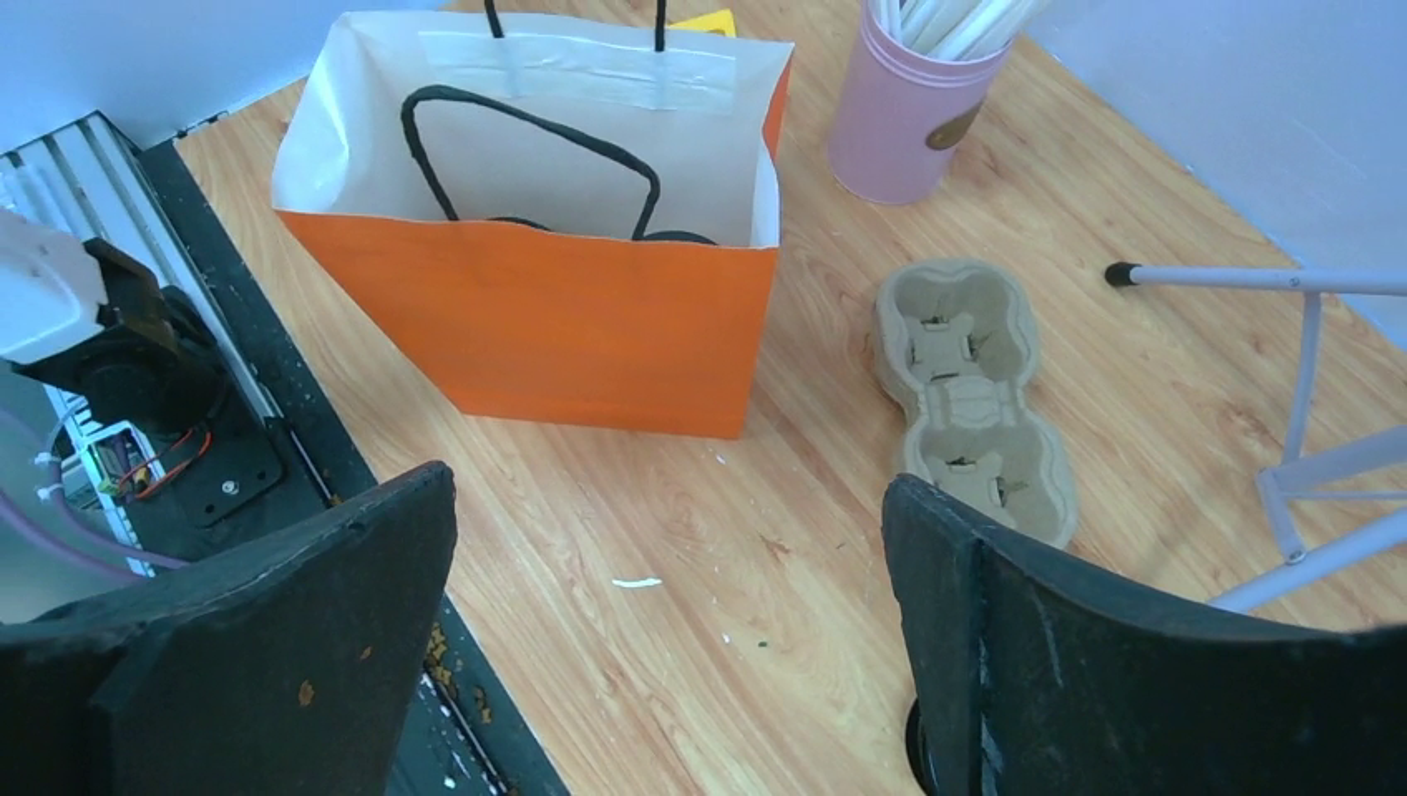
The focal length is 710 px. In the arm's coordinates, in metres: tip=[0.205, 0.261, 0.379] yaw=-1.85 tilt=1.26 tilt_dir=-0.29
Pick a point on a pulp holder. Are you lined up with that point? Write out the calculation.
Pulp holder: pixel (954, 322)
Where the gripper would land if it went straight down: (679, 620)
Offset right in the image ~ 0.206 m
Offset up in the image ~ 0.209 m
Image right, in the arm's axes = (cos(yaw), sin(yaw)) = (cos(-1.85), sin(-1.85)) = (-0.276, -0.961)
Image up, in the arm's axes = (-sin(yaw), cos(yaw)) = (0.961, -0.276)
Move = offset right * image right + offset up * image up = 0.206 * (-0.276, -0.961) + 0.209 * (0.961, -0.276) = (0.144, -0.256) m
New position = tip + move = (0.205, 0.261) + (0.144, -0.256) = (0.349, 0.005) m
Distance to move = sqrt(0.144**2 + (-0.256)**2) = 0.294 m
Lined up (within 0.02 m)? 0.294 >= 0.02, so no
